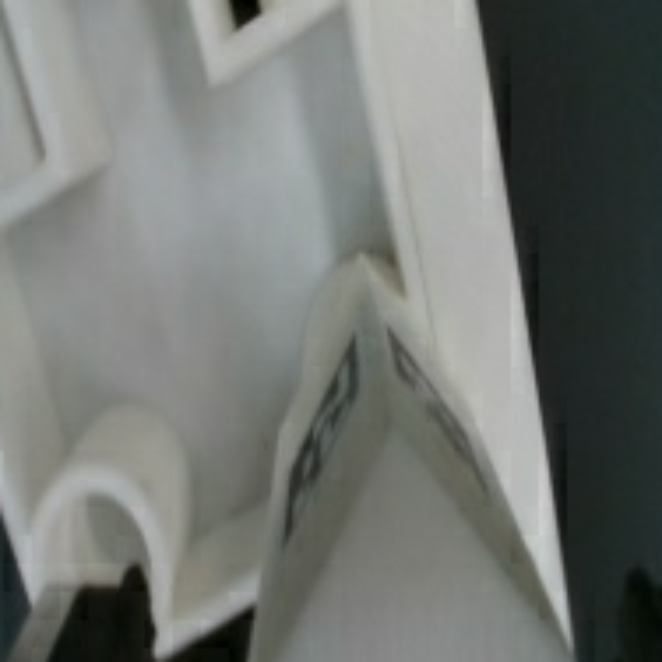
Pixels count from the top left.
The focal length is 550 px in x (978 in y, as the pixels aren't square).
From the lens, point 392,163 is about 4.8 in away.
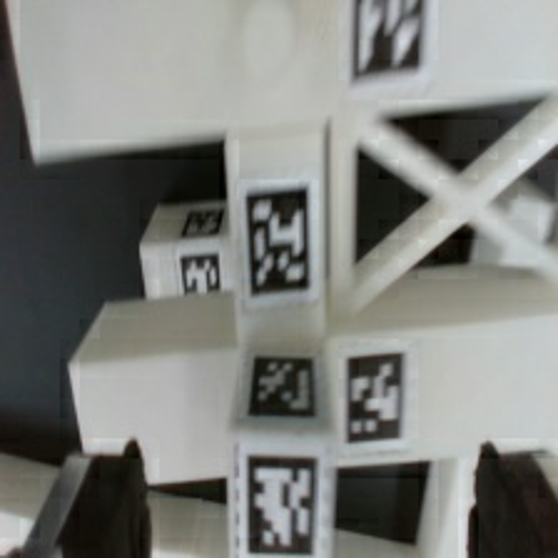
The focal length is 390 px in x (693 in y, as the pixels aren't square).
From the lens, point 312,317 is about 5.4 in away.
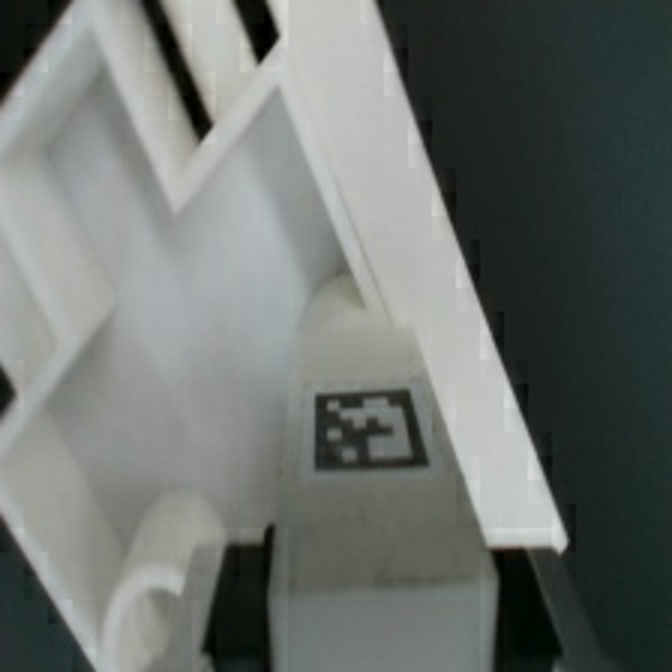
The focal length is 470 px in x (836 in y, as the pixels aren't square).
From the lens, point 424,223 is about 4.8 in away.
